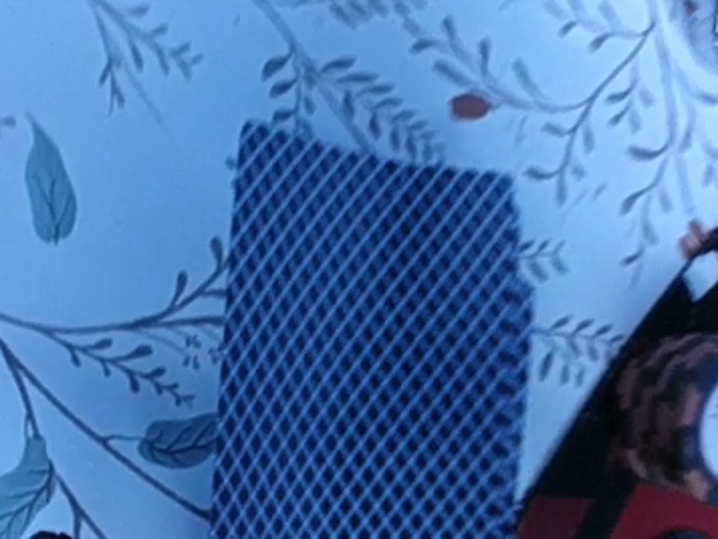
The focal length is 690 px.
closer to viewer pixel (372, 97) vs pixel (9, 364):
Pixel (9, 364).
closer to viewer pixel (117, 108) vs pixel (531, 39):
Pixel (117, 108).
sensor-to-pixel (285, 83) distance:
5.9 inches.
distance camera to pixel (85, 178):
5.4 inches.
